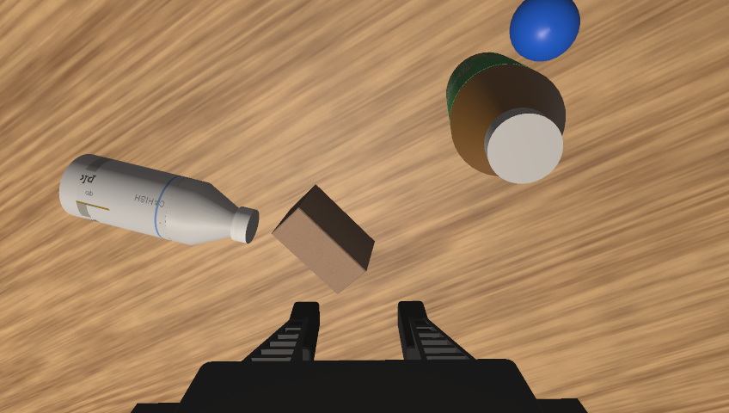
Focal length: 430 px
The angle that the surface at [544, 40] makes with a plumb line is 69°.
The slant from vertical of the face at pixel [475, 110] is 26°.
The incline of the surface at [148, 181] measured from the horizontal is 64°.
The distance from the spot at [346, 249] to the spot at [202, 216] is 12 cm.
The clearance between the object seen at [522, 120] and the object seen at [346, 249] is 12 cm.
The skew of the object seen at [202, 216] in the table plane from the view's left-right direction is 11°.
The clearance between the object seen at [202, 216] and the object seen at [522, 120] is 18 cm.
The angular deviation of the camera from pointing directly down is 25°.
